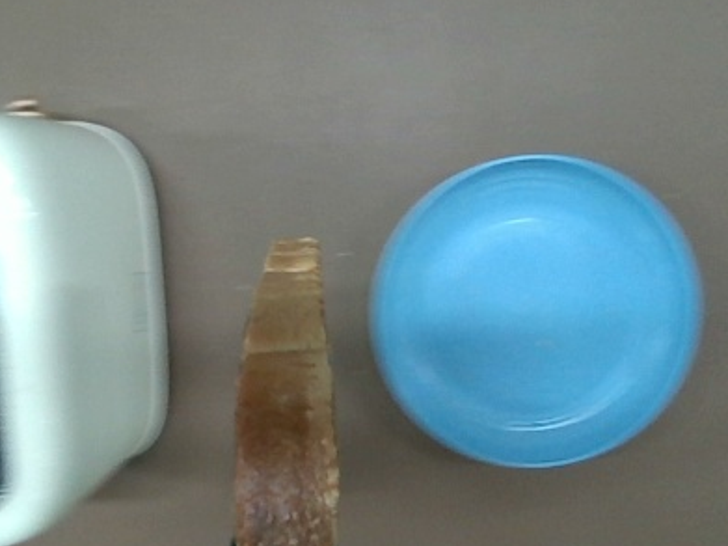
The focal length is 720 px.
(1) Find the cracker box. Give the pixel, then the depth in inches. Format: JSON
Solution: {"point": null, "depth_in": null}
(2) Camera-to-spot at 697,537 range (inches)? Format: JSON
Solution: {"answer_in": 19.3}
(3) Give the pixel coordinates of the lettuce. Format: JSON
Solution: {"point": null}
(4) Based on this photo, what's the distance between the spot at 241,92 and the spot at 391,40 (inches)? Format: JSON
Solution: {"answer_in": 4.0}
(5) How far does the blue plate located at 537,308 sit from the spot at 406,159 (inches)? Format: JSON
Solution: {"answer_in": 5.0}
